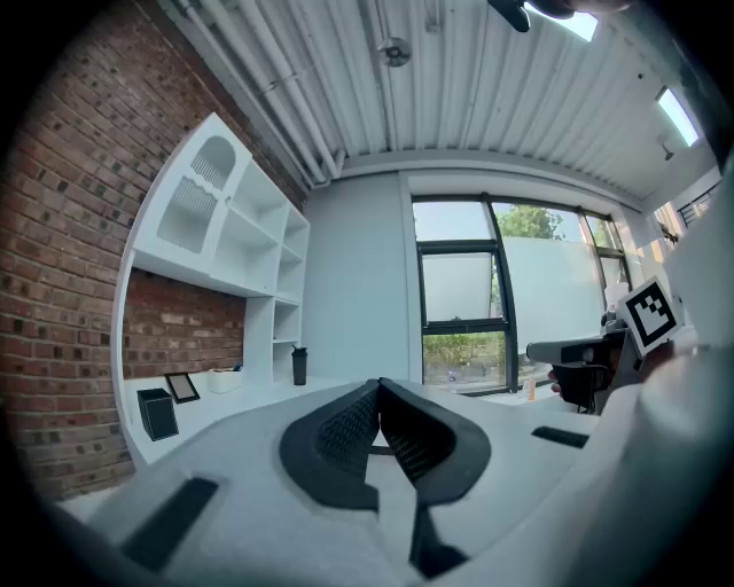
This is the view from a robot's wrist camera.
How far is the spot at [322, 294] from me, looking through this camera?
1.49 m
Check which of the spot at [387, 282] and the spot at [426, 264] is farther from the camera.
The spot at [426, 264]
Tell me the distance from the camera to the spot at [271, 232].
0.98 m
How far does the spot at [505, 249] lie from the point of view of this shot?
1.60 m
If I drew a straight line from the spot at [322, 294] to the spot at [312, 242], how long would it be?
0.55 m
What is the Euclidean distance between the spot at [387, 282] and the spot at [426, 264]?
0.58 m
